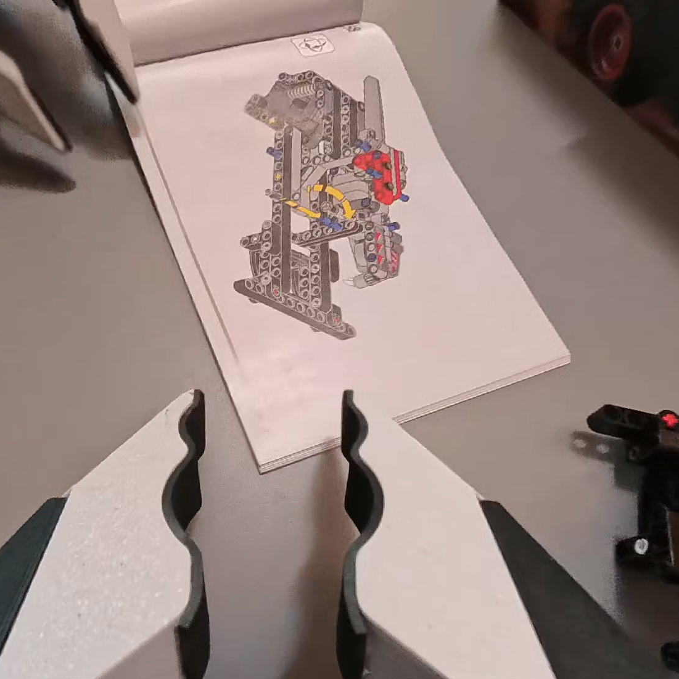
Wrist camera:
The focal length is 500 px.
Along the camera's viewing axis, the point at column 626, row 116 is 28 cm out.
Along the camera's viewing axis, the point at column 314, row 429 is 17 cm out.
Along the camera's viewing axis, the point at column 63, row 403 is 16 cm out.
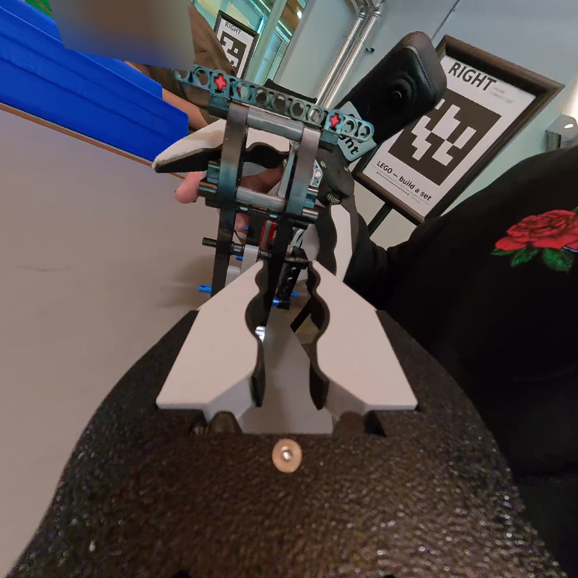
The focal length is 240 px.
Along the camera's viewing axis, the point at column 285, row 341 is 27 cm out.
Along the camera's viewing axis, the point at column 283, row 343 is 26 cm out.
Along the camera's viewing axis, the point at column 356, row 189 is 281 cm out.
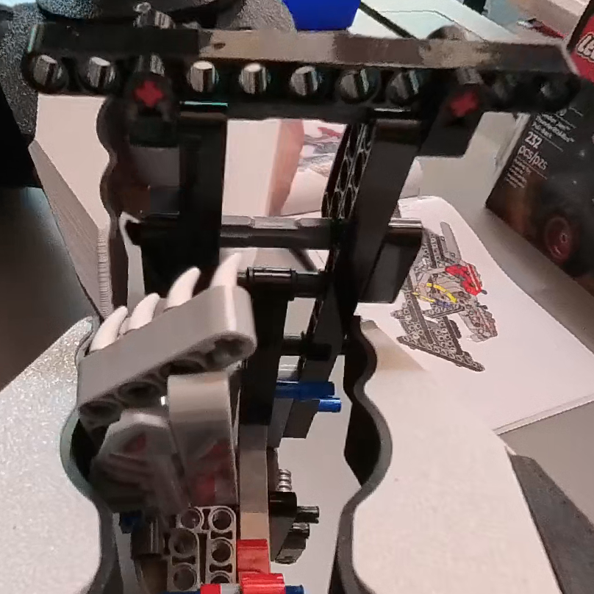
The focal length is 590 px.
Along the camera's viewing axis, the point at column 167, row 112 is 10 cm out.
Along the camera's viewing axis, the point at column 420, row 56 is 10 cm out.
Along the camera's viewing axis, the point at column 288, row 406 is 16 cm out.
